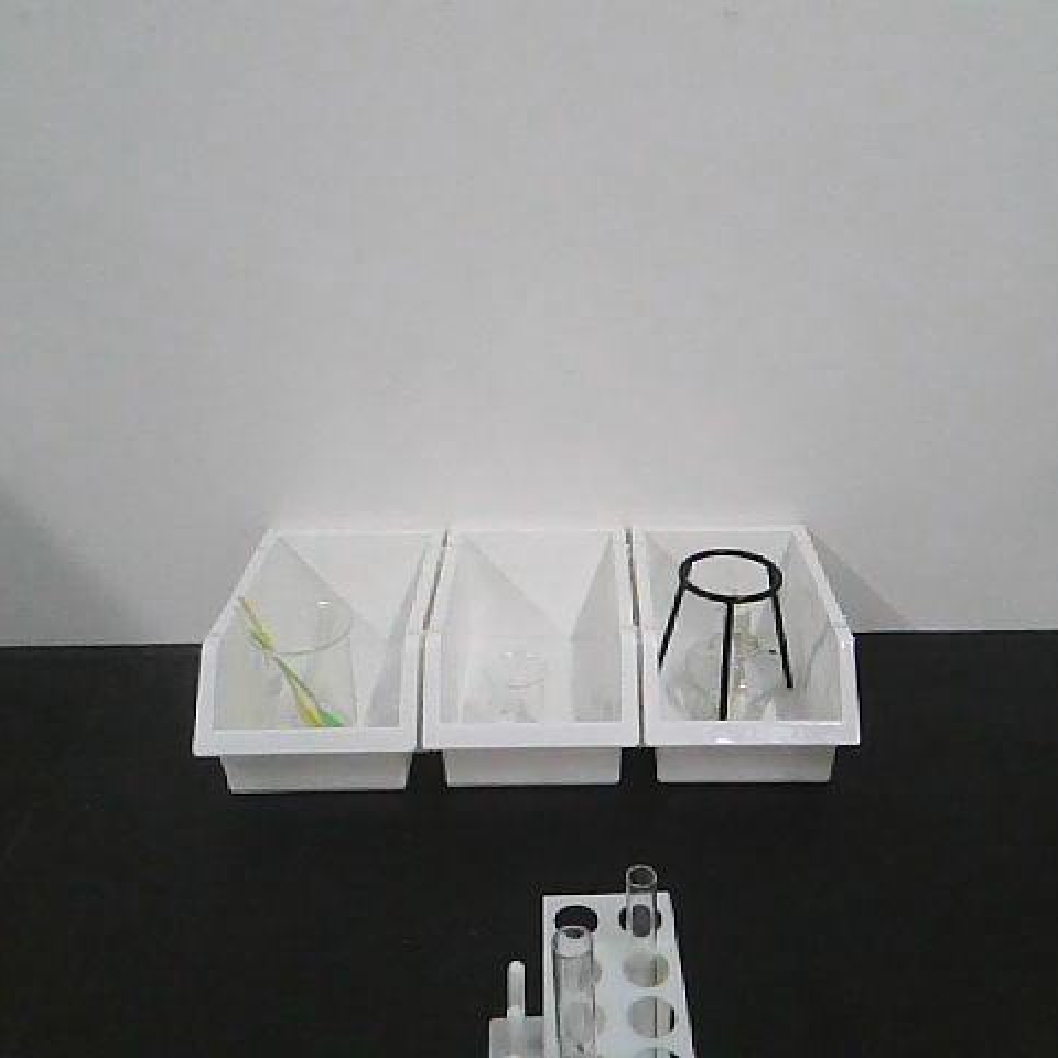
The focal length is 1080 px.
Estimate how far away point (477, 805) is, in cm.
79.2
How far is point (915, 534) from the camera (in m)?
0.966
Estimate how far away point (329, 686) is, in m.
0.912
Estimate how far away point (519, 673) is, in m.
0.925
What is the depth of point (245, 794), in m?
0.803
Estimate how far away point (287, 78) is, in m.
0.806
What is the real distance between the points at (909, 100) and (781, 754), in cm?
50.2
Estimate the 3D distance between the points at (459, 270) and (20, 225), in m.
0.339
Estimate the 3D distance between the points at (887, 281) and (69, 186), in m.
0.641
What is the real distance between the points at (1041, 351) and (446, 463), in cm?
51.1
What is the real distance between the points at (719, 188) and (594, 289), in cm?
12.5
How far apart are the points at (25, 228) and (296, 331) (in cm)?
21.6
